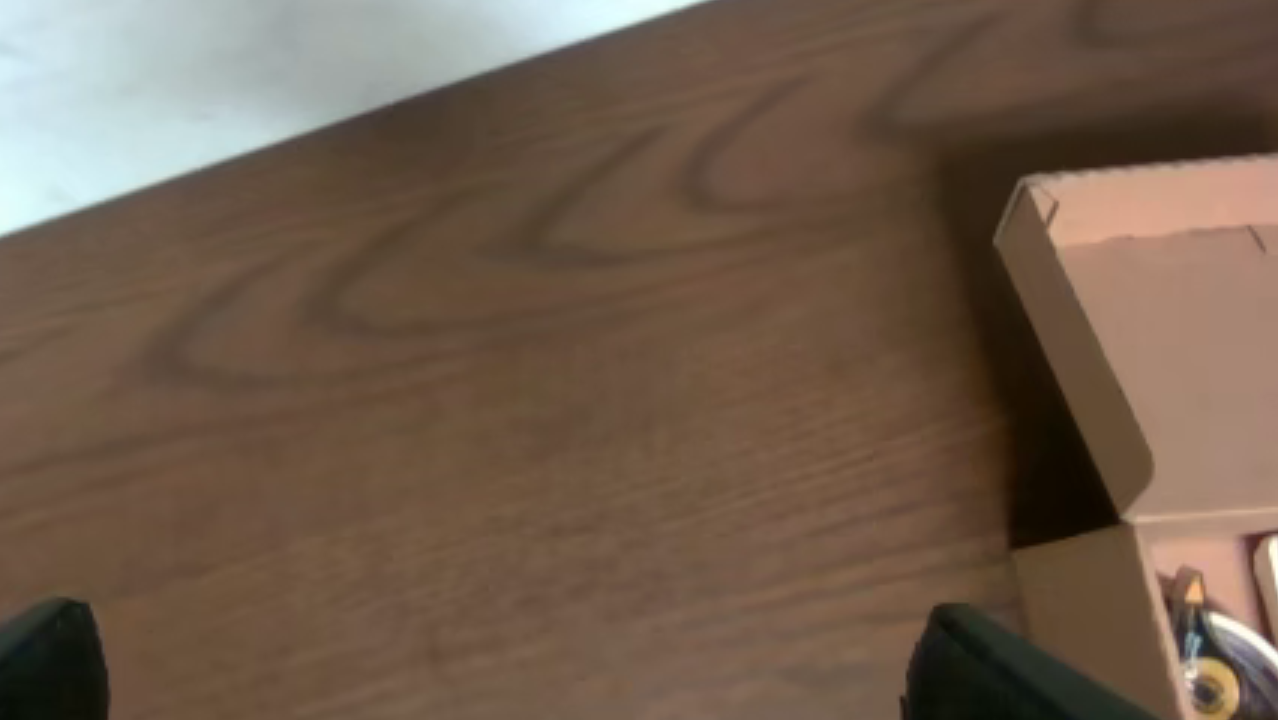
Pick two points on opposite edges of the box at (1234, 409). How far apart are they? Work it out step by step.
Actual span ≈ 20.4 cm
Opposite edges: (1220, 162), (1246, 621)
Apparent span = sqrt((1246 - 1220)^2 + (621 - 162)^2) = 460 px
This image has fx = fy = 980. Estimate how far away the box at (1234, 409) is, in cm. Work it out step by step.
Distance from the camera = focal length * actual span / apparent span = 980 * 20.4 / 460 = 43.5 cm
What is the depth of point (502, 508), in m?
0.469
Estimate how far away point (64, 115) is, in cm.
45.9
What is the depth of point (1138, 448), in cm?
35.1
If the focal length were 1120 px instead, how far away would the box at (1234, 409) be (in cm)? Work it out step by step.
Distance from the camera = focal length * actual span / apparent span = 1120 * 20.4 / 460 = 49.7 cm
